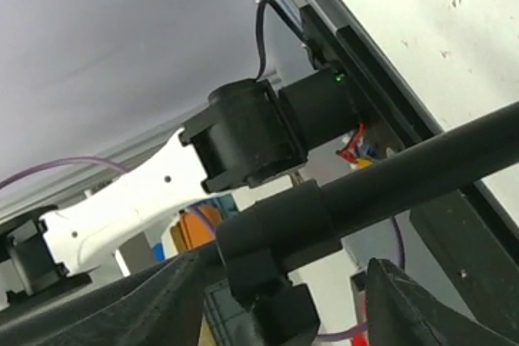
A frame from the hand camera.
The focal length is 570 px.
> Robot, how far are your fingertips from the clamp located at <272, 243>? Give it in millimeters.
6 mm
